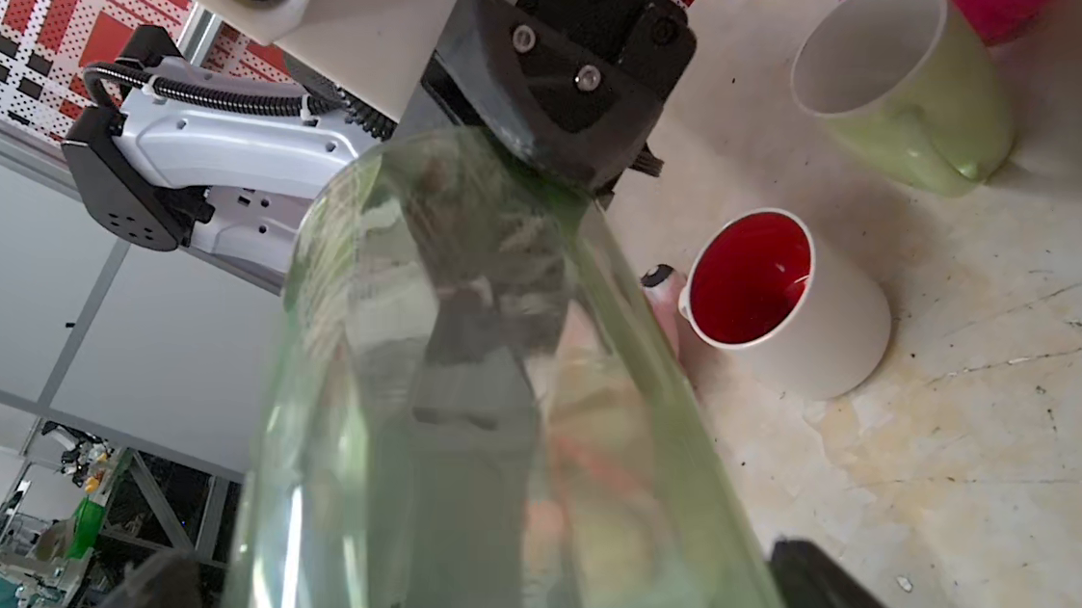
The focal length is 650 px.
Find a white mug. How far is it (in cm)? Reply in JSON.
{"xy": [753, 286], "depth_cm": 41.1}
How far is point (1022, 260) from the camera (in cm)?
33.5
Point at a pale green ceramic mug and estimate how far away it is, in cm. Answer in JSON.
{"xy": [921, 142], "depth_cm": 32.8}
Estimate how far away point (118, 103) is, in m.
0.406
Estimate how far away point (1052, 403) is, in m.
0.299
